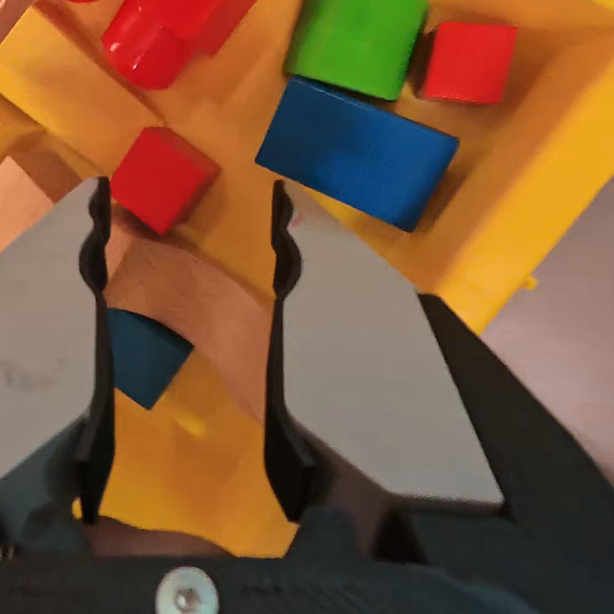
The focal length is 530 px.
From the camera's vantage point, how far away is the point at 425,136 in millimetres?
156

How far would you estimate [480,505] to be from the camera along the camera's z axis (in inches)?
2.83

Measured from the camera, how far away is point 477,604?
0.196 feet

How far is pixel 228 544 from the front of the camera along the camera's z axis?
0.583ft

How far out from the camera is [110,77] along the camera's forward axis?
0.159 m

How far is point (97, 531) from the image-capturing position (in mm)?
101

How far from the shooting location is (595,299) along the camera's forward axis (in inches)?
7.69

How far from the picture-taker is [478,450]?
0.077 meters

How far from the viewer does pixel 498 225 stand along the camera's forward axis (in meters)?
0.139
